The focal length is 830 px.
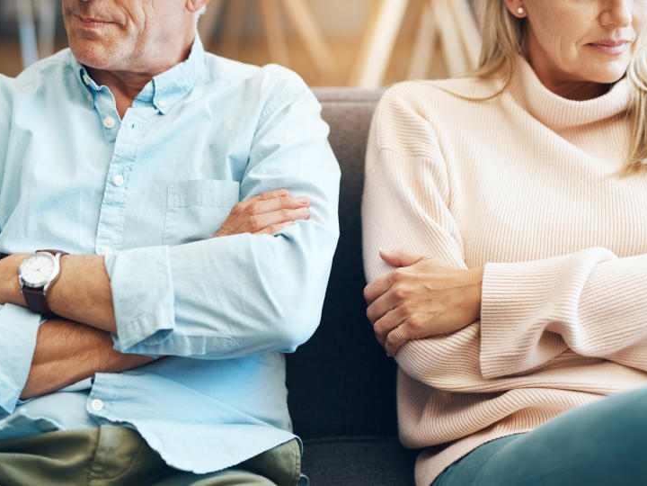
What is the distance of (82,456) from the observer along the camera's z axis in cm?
114

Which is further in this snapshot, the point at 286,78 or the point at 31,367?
the point at 286,78

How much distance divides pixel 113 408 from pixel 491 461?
552mm

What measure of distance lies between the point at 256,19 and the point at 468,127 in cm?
411

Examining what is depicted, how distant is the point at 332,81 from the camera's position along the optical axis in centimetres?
434

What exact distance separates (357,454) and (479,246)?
0.46m

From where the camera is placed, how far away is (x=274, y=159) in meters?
1.36

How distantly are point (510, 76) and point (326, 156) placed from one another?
43cm

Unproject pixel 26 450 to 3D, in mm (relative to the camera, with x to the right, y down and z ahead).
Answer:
(-419, 292, 1172)

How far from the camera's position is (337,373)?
164 cm

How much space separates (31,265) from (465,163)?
0.77m

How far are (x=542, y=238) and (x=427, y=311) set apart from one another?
10.1 inches

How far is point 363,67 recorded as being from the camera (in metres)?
3.14

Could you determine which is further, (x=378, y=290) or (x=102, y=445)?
(x=378, y=290)

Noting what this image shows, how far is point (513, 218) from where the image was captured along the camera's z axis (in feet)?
4.66

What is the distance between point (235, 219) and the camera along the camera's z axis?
4.29 feet

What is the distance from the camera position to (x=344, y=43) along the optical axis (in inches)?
209

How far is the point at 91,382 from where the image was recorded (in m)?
1.24

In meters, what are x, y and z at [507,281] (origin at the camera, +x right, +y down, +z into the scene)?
(0.29, 0.06, 1.29)

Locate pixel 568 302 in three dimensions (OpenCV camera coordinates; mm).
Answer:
(365, 89, 1225)
